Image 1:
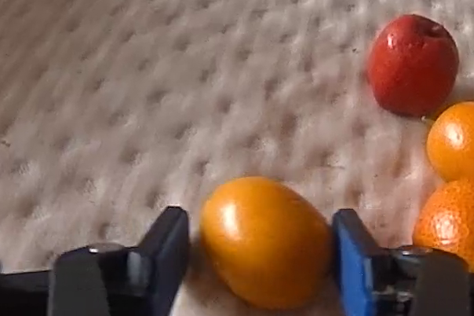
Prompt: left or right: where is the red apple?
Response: right

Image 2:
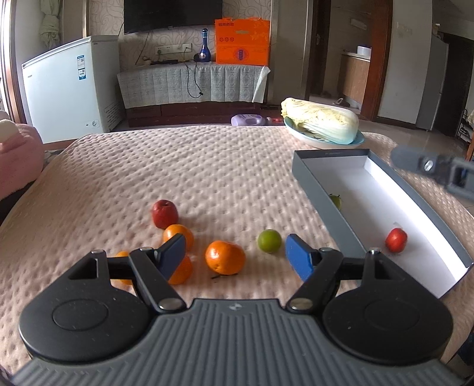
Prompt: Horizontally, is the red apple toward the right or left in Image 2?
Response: left

